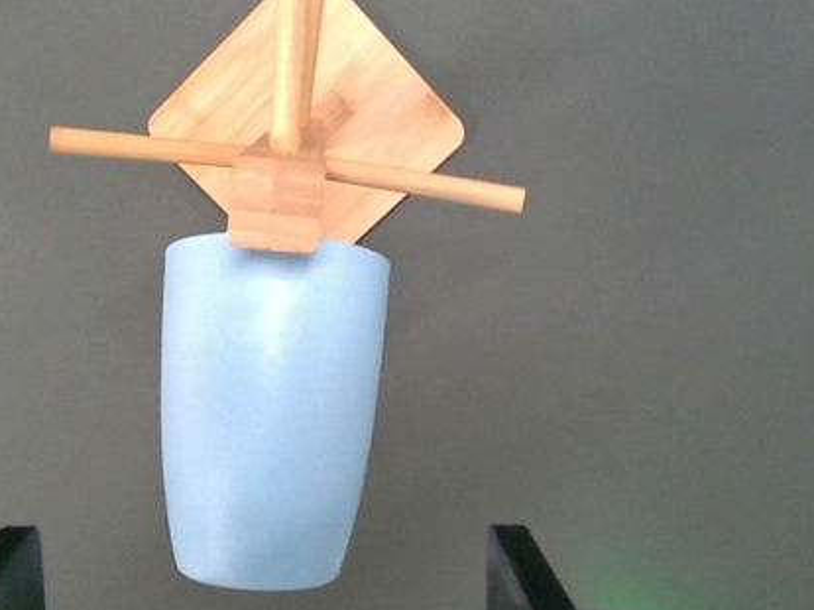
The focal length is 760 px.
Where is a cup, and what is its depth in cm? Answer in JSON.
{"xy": [270, 370], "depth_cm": 22.2}
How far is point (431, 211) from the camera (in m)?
0.548
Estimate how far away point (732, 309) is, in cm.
56.1
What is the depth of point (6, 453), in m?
0.599
